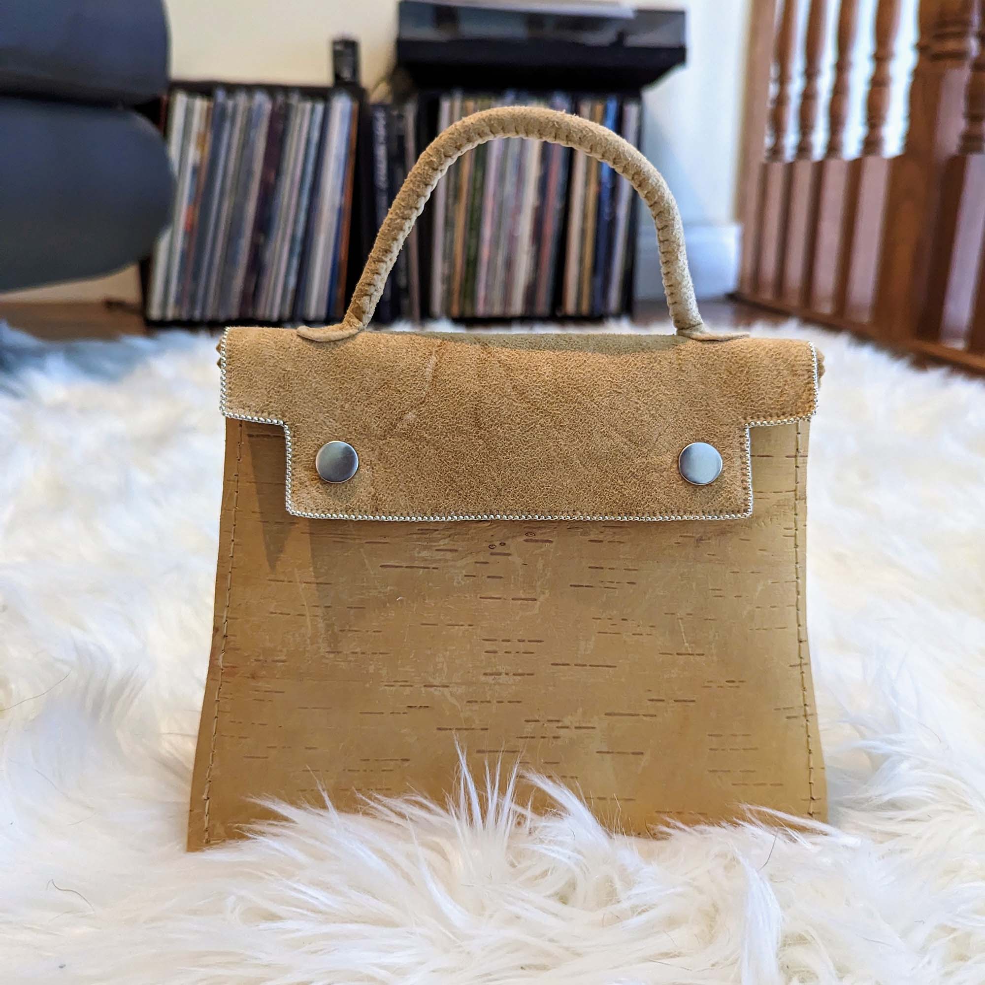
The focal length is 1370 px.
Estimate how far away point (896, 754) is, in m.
0.512
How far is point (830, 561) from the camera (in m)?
0.718
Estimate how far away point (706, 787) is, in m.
0.495
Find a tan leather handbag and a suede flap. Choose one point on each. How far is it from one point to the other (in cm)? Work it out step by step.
Tan leather handbag: pixel (513, 551), depth ≈ 48.6 cm
Suede flap: pixel (516, 417), depth ≈ 47.8 cm
Offset across the image ≈ 4.7 cm
Depth offset = 48.6 - 47.8 = 0.8 cm
Distance = √(offset across the image² + depth offset²) = √(4.7² + 0.8²) = 4.8 cm
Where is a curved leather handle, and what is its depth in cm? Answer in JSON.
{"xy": [537, 130], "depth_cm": 47.9}
